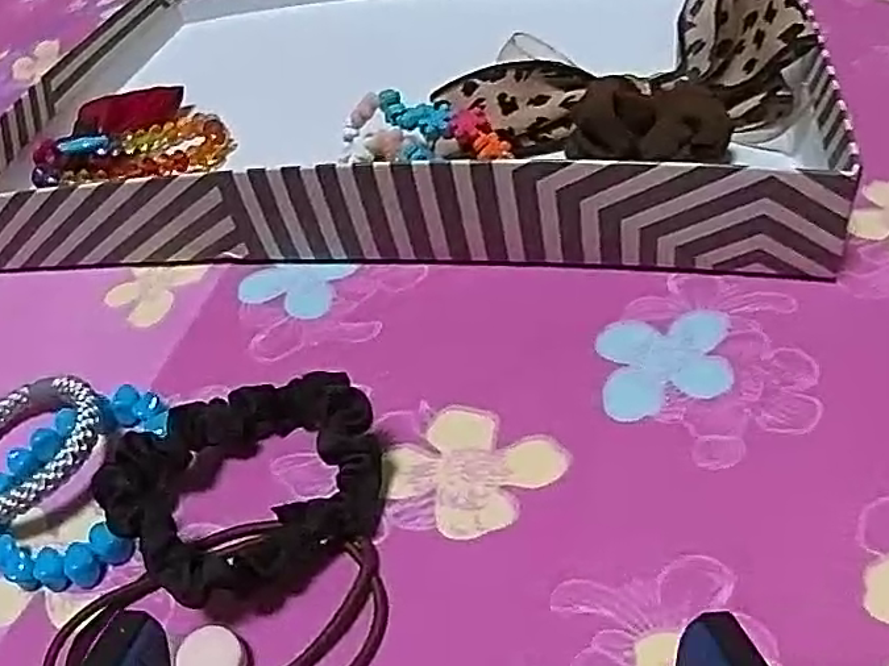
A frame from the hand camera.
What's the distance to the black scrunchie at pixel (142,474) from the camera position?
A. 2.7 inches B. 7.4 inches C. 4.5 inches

B.

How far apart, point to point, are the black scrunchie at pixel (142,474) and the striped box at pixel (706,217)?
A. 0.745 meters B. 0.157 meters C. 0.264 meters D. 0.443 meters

B.

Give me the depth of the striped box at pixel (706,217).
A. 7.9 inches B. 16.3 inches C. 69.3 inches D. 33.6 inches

A.

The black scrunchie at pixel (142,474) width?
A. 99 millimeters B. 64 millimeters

B.

